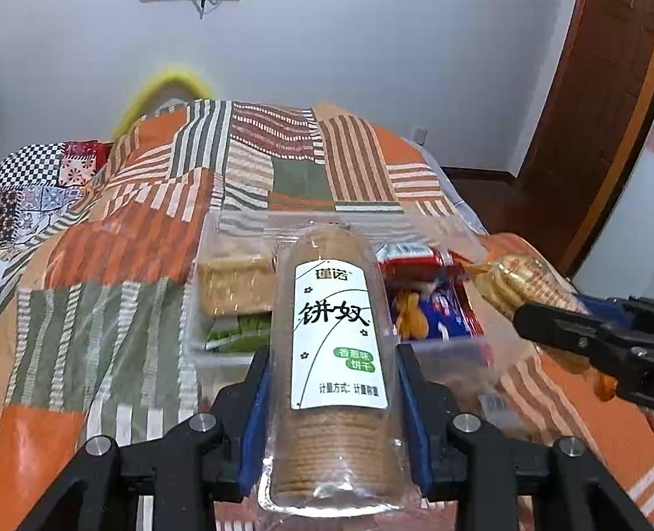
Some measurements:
Guess how far the wooden door located at 612,61 is from the lens. (Unit: metres) Round it. Answer in a sentence.
The wooden door located at 612,61 lies at roughly 1.27 metres from the camera.
Camera-to-surface at 608,256 range (metres)? Round it. Answer in a sentence.
Measured from the camera, the surface at 608,256 is 1.08 metres away.
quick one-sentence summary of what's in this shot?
A clear-wrapped pack of round brown biscuits with a white label sits between black and blue gripper jaws, with a clear plastic bin of other packaged snacks behind it on a patchwork cover.
From where the camera sits, does the surface at 143,47 lie nearer than the surface at 625,393? Yes or no?
no
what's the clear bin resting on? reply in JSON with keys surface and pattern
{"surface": "fabric cover", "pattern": "patchwork with stripes"}
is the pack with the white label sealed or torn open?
It looks sealed.
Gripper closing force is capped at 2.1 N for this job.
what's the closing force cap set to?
The closing force cap is 2.1 N.
